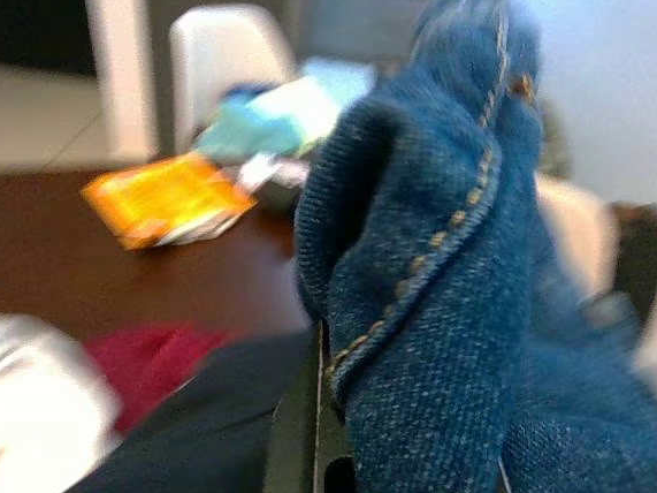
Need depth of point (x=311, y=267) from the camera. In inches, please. Close to 3.5 inches.
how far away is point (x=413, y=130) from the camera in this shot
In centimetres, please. I'd estimate 7.0 centimetres.
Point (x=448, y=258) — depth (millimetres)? Roughly 65 millimetres from the viewpoint.
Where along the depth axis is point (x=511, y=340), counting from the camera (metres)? It's roughly 0.064 metres from the lens.
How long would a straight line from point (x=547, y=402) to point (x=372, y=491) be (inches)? approx 1.6 inches
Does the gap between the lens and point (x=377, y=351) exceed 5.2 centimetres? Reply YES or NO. YES.
